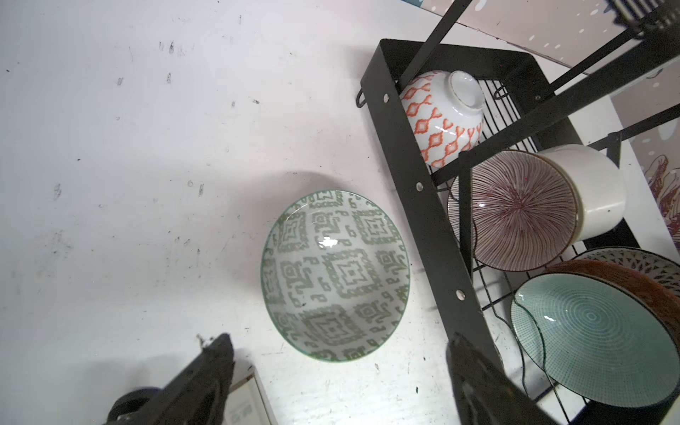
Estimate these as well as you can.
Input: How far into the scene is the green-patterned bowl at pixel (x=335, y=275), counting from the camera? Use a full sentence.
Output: From the lens, the green-patterned bowl at pixel (x=335, y=275) is about 22.6 cm away.
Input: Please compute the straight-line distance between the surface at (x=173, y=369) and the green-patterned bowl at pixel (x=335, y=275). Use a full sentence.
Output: The Euclidean distance from the surface at (x=173, y=369) to the green-patterned bowl at pixel (x=335, y=275) measures 13.9 cm.
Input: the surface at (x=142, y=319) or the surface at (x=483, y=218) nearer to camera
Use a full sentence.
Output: Between the surface at (x=142, y=319) and the surface at (x=483, y=218), the lens is nearest to the surface at (x=142, y=319).
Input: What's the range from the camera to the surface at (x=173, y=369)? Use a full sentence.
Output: As far as I can tell, the surface at (x=173, y=369) is 17.5 cm from the camera.
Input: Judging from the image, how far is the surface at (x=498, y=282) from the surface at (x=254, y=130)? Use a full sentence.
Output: distance from the surface at (x=498, y=282) to the surface at (x=254, y=130) is roughly 32.9 cm
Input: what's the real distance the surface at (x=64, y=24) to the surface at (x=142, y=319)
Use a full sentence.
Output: As the crow flies, the surface at (x=64, y=24) to the surface at (x=142, y=319) is 26.8 cm.
